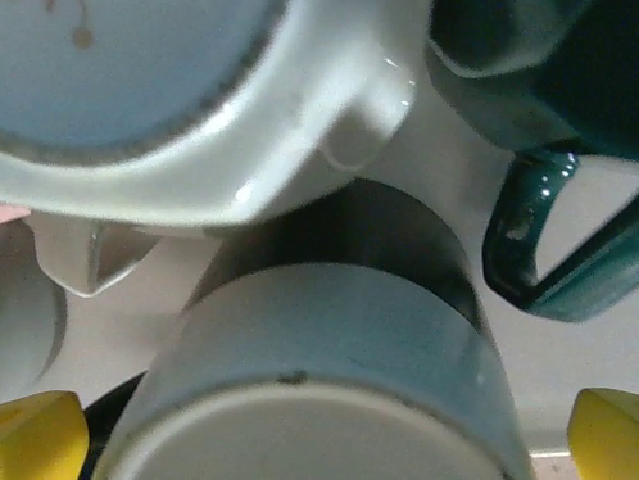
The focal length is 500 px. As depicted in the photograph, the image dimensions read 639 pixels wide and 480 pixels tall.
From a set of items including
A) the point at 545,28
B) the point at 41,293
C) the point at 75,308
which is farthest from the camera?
the point at 75,308

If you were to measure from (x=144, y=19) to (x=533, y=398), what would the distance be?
17.7 cm

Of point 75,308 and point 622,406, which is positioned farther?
point 75,308

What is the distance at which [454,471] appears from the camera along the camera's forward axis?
0.209 feet

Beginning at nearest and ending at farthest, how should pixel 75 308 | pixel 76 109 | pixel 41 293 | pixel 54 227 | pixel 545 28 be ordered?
pixel 76 109, pixel 545 28, pixel 54 227, pixel 41 293, pixel 75 308

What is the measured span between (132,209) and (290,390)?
0.03 meters

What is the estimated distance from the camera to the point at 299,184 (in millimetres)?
63

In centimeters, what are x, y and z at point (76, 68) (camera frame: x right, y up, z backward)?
(-2.3, 1.6, -4.8)

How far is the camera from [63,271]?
0.356 ft

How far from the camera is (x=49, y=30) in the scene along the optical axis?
4.7 centimetres

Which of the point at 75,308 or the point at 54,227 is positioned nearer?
the point at 54,227

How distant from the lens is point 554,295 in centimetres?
10.5

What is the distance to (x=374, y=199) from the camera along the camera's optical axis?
139 mm

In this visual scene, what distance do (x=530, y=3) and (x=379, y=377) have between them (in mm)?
57

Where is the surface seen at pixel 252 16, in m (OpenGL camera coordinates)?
(-0.006, 0.020, -0.044)

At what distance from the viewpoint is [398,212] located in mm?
137

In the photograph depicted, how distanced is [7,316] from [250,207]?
11.8cm

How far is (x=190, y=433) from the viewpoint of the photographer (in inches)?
2.59

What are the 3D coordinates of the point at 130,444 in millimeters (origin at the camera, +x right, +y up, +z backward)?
(-25, -28, -68)

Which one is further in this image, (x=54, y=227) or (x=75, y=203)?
(x=54, y=227)

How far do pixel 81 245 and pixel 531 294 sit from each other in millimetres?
95

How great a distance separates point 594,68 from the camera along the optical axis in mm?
67
